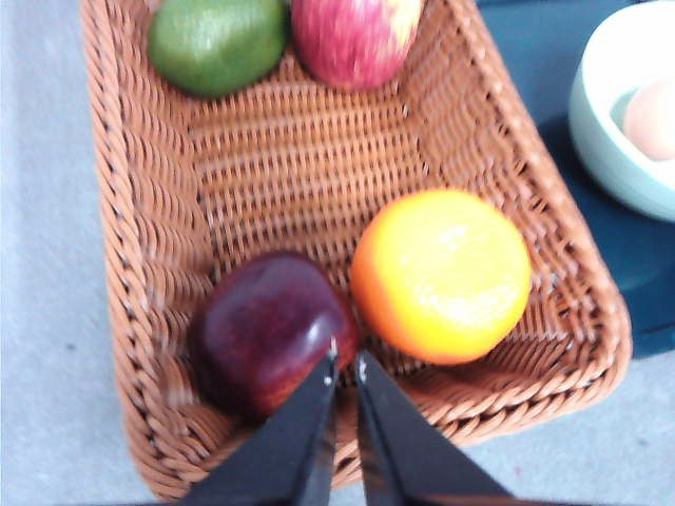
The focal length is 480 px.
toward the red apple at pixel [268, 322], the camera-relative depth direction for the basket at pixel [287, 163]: closer
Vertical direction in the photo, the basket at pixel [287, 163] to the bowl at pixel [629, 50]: up.
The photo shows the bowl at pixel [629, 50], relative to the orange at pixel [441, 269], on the right.
